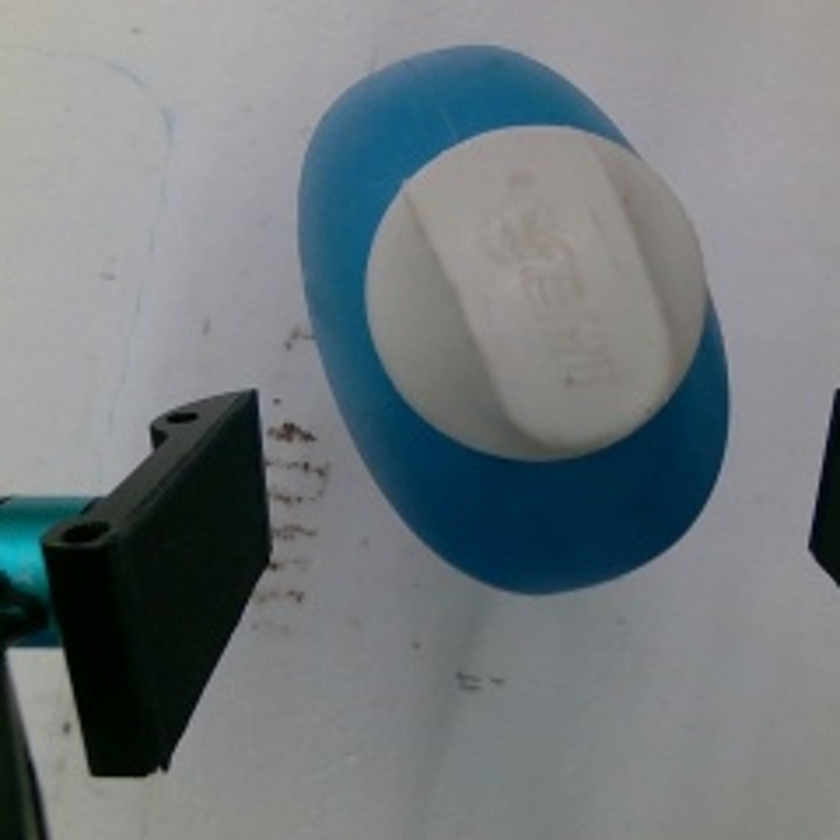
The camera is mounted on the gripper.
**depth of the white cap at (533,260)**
66 millimetres.

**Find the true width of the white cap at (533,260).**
32 millimetres.

